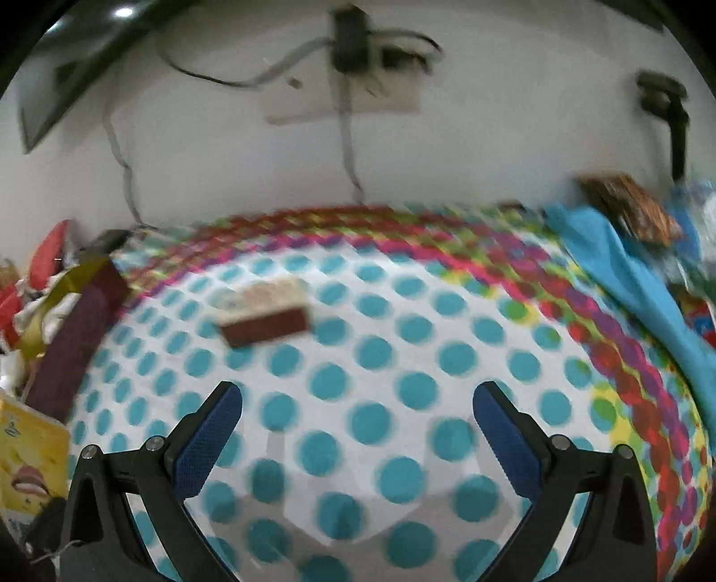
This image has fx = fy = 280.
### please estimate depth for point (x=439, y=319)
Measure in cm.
18.1

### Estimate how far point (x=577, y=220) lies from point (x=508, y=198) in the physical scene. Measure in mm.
99

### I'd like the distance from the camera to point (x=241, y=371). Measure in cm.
16.6

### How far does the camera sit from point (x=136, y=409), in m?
0.144

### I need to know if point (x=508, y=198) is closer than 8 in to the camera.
no

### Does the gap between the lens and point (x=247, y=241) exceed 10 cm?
yes

